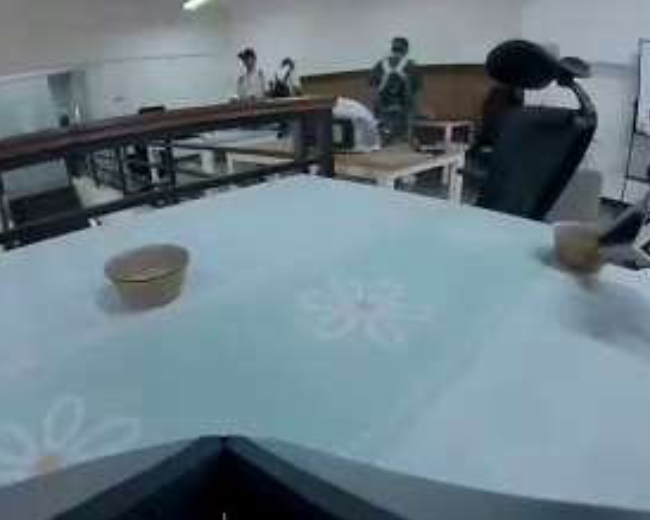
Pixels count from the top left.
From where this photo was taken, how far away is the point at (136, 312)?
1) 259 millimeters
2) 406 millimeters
2
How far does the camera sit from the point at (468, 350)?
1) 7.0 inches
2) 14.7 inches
2
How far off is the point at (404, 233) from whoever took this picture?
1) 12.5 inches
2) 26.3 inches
2
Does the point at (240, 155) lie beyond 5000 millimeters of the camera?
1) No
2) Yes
1
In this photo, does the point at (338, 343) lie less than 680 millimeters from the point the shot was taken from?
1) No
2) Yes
2
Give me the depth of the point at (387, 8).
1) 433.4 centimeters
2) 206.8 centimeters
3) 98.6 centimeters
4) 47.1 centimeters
1
